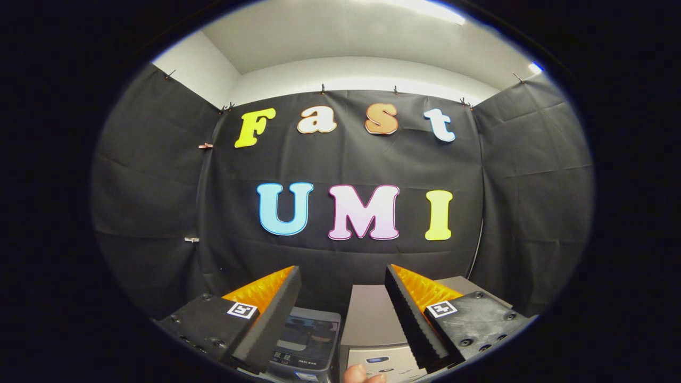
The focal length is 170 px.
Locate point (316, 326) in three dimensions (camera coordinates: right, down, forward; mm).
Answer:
(-103, 533, 462)

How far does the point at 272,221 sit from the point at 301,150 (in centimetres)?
48.1

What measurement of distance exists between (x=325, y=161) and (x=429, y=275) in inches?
36.18

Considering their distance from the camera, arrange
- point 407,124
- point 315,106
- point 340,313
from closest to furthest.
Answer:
point 340,313, point 407,124, point 315,106

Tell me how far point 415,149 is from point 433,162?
5.11 inches

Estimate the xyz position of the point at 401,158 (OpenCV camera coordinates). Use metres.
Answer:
(0.305, -0.252, 0.888)

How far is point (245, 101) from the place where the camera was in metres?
1.097

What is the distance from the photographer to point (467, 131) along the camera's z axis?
2.726 ft

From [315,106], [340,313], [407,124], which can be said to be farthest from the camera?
[315,106]

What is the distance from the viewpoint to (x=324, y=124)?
0.953m

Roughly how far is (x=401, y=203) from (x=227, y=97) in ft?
6.327

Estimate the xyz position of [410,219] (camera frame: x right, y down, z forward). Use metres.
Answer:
(0.332, 0.120, 0.837)

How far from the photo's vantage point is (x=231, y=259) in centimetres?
84.5

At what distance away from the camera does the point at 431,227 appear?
32.24 inches

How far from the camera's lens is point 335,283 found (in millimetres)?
807

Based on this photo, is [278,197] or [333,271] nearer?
[333,271]

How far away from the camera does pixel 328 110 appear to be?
967mm

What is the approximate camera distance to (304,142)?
94.0cm

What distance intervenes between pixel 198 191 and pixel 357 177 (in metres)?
1.106

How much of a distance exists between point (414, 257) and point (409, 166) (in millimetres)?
548

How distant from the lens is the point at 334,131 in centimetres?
93.8

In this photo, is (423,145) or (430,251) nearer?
(430,251)

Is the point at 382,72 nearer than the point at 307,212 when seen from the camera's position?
No
